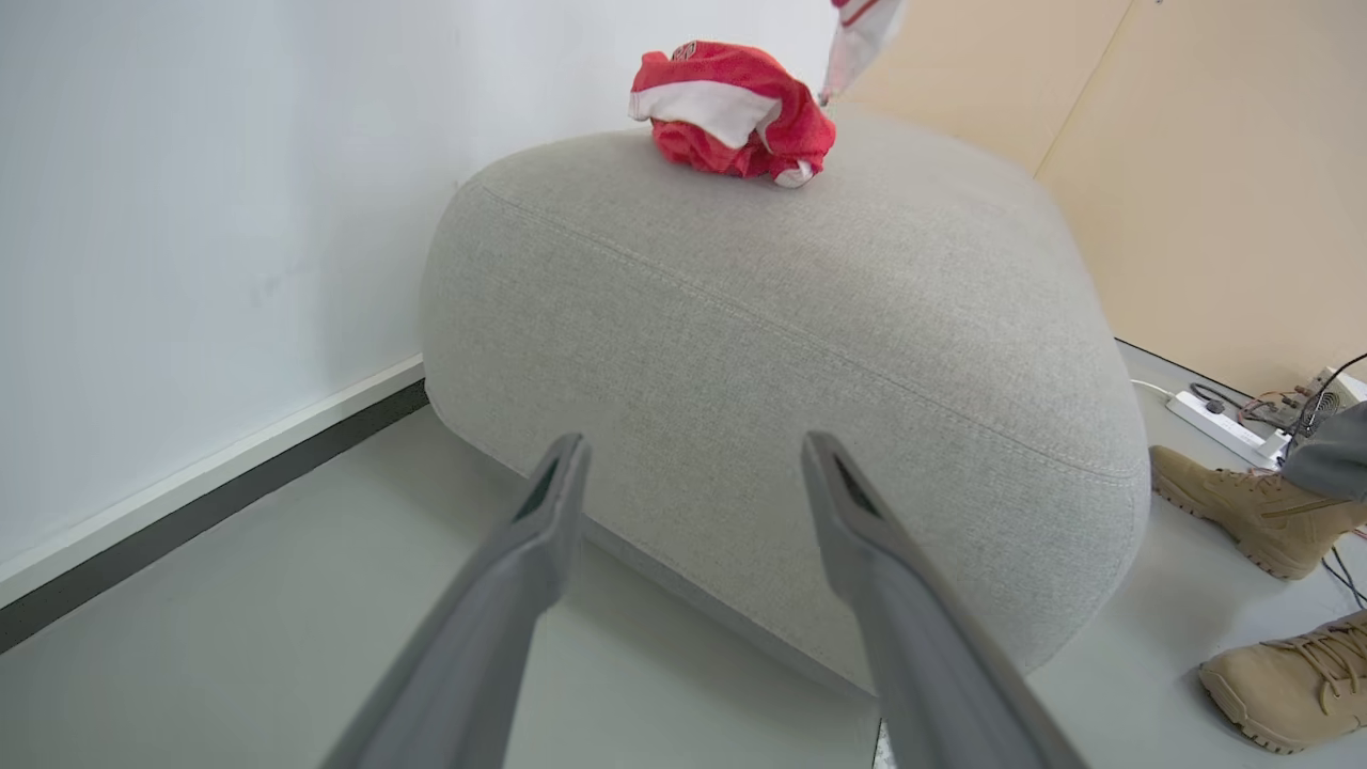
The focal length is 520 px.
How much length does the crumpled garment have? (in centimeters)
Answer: 16.1 cm.
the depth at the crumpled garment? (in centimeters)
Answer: 35.1 cm.
